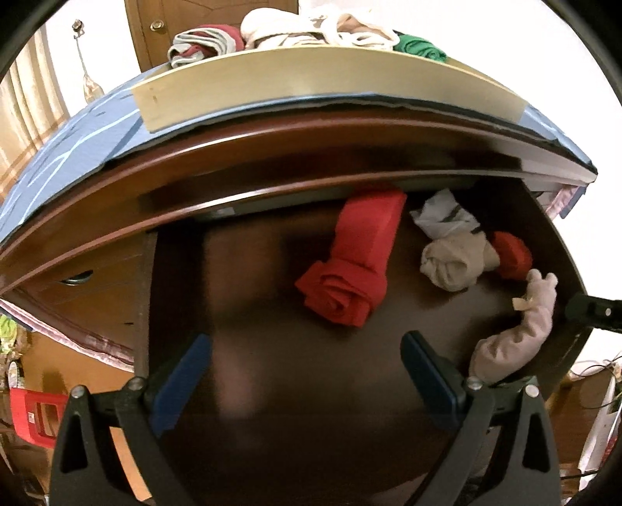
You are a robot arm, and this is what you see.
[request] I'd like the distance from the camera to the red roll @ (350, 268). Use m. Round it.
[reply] about 0.18 m
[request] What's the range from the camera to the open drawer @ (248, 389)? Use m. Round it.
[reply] about 0.17 m
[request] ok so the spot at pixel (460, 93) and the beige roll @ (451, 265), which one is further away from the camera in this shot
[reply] the beige roll @ (451, 265)
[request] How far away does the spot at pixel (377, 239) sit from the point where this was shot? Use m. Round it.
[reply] about 0.19 m
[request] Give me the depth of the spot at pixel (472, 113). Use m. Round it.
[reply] about 0.11 m
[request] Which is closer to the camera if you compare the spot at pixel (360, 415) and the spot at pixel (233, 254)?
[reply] the spot at pixel (360, 415)
